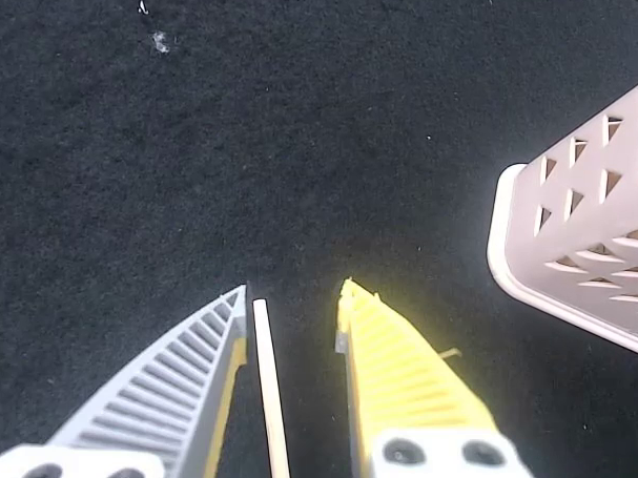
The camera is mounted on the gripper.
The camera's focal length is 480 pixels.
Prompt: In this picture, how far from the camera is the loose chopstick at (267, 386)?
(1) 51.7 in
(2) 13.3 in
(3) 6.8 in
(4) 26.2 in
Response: (3) 6.8 in

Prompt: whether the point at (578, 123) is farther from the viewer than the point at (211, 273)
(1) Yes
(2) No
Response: (1) Yes

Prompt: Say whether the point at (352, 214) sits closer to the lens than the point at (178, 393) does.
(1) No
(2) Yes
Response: (1) No

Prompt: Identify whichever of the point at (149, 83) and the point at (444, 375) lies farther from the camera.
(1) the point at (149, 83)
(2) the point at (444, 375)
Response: (1) the point at (149, 83)

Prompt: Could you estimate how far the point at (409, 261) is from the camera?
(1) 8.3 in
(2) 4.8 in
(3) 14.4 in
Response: (1) 8.3 in

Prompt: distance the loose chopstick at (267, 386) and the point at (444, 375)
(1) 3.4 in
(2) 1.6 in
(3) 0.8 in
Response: (1) 3.4 in

